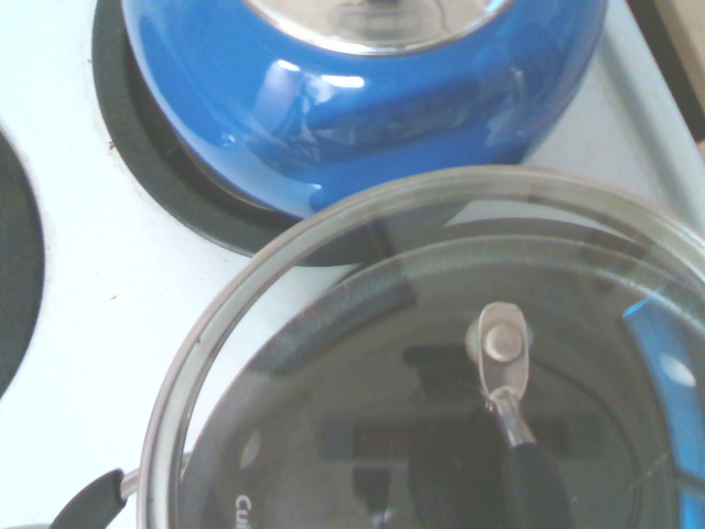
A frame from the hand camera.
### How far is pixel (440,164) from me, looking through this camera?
20 centimetres

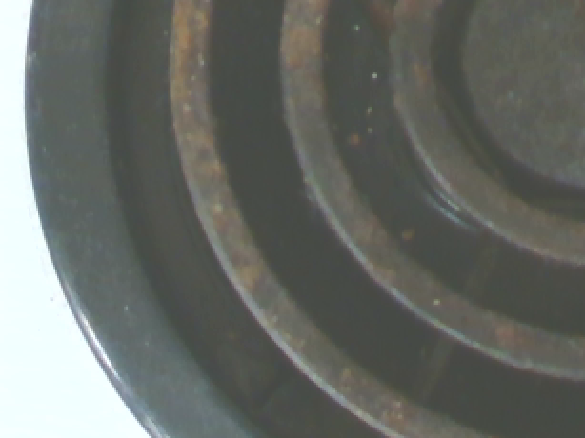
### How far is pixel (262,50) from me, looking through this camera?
18 centimetres

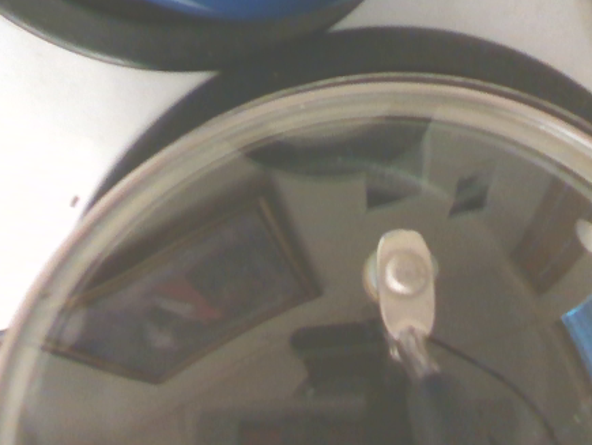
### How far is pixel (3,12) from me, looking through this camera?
26 centimetres

